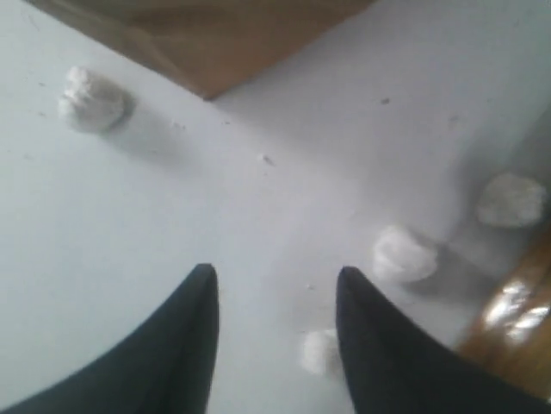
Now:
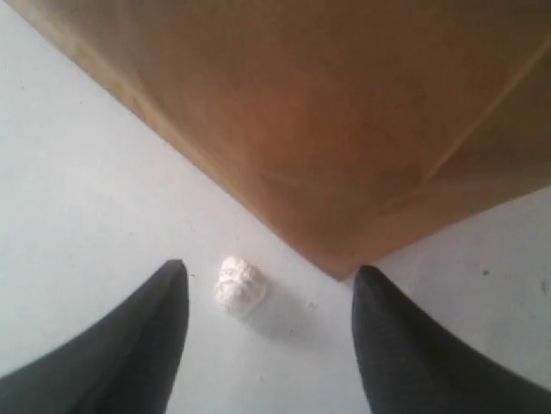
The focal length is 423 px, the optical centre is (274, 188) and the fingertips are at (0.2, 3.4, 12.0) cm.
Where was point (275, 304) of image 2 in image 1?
[134, 122]
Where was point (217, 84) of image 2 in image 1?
out of view
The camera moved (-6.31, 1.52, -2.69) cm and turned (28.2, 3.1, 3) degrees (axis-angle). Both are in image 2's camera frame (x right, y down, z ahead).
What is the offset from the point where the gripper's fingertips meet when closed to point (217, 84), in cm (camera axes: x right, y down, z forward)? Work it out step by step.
Same point in image 1: out of view, so can't triangulate
Depth ≈ 10.2 cm
Right of the camera = (x − centre x) × depth ÷ focal length = (217 − 274) × 10.2 ÷ 423 = -1.4 cm
Down from the camera = (y − centre y) × depth ÷ focal length = (84 − 188) × 10.2 ÷ 423 = -2.5 cm
Offset = (right, down, depth) − fingertips = (-1.4, -2.5, 10.2) − (0.2, 3.4, 12.0) = (-1.6, -5.9, -1.8) cm
Is that point where the fingertips would close? no
